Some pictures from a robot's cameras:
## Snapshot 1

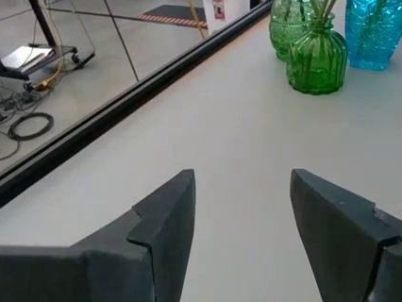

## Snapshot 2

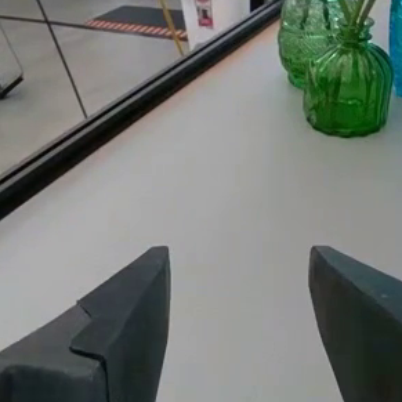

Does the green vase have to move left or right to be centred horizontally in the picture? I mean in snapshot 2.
Left
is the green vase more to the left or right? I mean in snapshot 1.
Right
